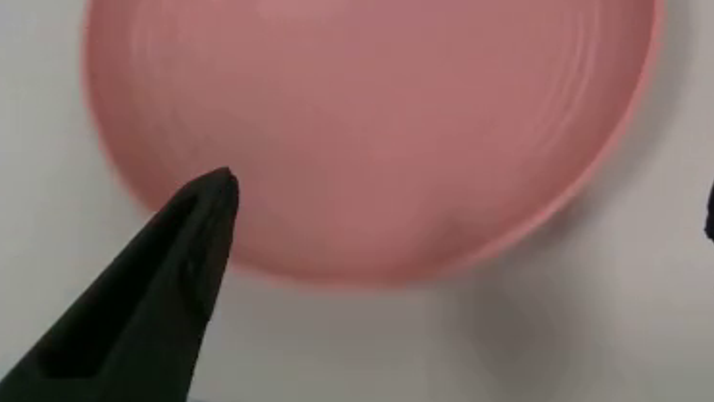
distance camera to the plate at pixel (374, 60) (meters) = 0.198
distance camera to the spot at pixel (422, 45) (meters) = 0.195
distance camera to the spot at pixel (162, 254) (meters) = 0.102
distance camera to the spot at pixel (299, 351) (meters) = 0.177
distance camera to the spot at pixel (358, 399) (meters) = 0.170
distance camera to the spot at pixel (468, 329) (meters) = 0.167
